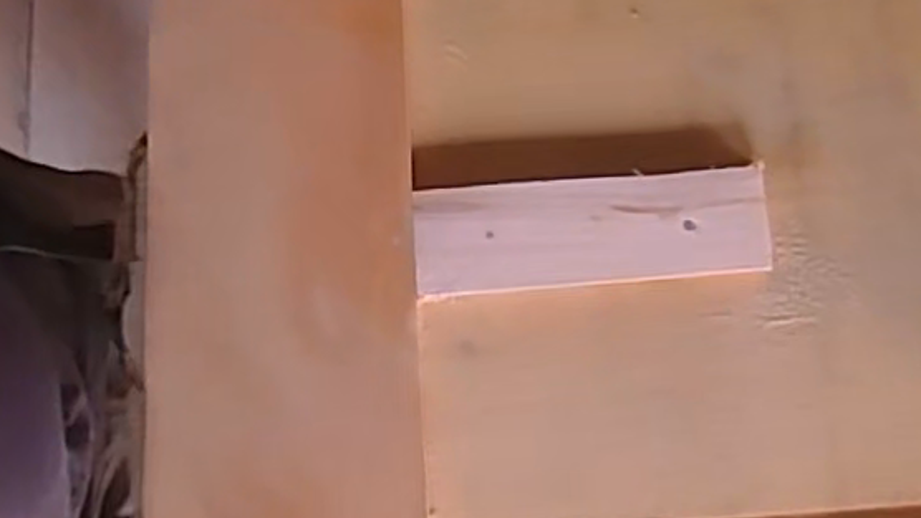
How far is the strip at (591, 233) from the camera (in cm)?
44.7
